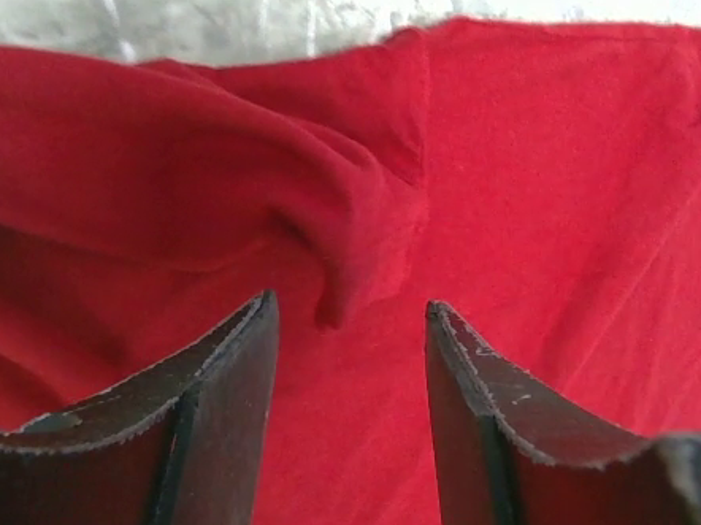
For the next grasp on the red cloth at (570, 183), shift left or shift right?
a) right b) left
a) right
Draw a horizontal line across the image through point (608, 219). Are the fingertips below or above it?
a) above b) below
b) below
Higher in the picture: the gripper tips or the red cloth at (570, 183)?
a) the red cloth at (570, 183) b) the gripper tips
a) the red cloth at (570, 183)
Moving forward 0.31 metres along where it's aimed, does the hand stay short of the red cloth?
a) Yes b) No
b) No
